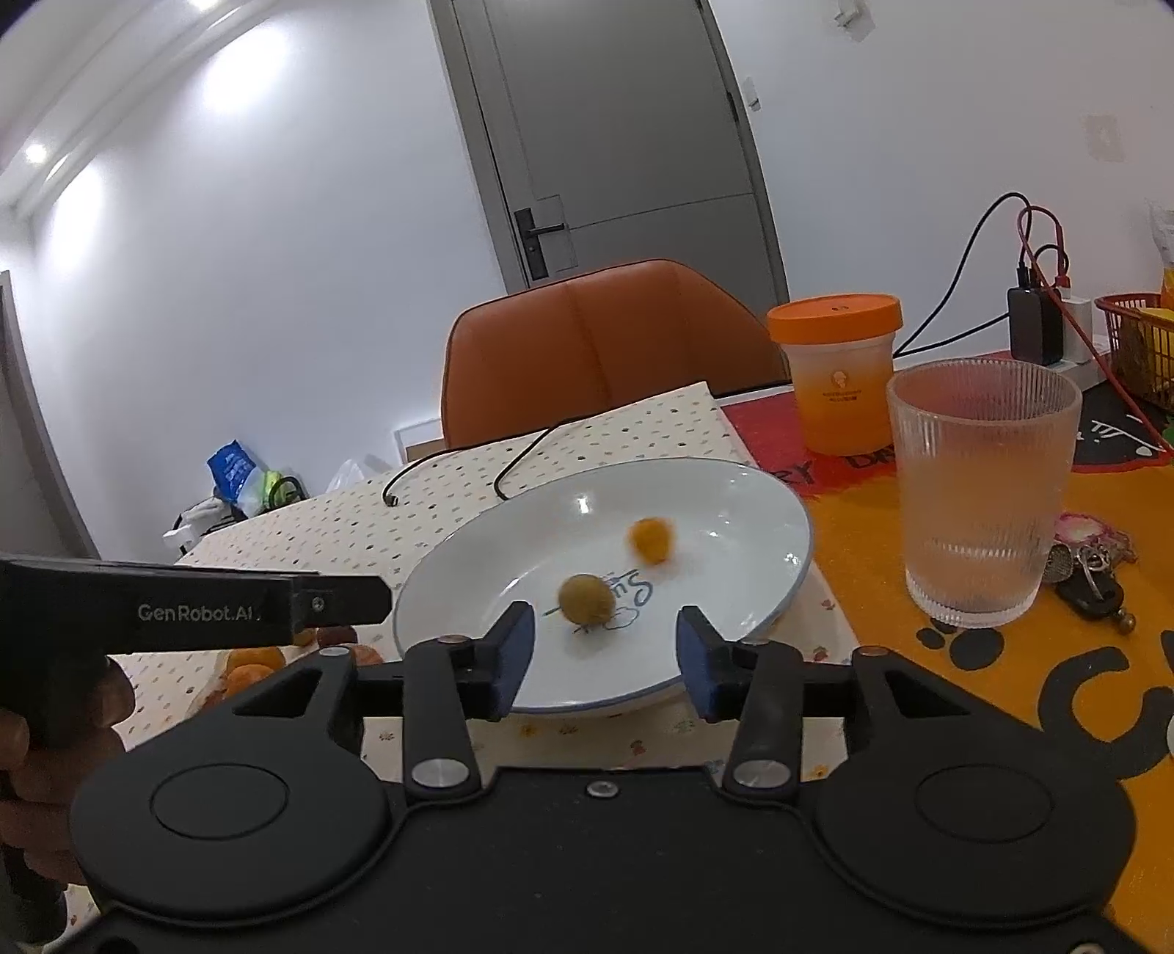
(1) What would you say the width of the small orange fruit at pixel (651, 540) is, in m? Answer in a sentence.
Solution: To fit around the small orange fruit at pixel (651, 540), the fingers should spread 0.025 m.
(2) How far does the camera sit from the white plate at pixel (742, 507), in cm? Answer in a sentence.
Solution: Relative to the camera, the white plate at pixel (742, 507) sits at a depth of 28.2 cm.
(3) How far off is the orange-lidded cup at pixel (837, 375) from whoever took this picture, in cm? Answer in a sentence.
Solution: The distance from the camera to the orange-lidded cup at pixel (837, 375) is 34.2 cm.
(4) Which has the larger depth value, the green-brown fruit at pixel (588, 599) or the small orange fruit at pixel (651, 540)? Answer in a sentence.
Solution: When the green-brown fruit at pixel (588, 599) and the small orange fruit at pixel (651, 540) are compared by camera distance, the farther is the small orange fruit.
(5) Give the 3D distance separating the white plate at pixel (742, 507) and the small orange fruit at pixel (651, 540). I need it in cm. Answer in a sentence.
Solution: The real-world distance between the white plate at pixel (742, 507) and the small orange fruit at pixel (651, 540) is approximately 5.1 cm.
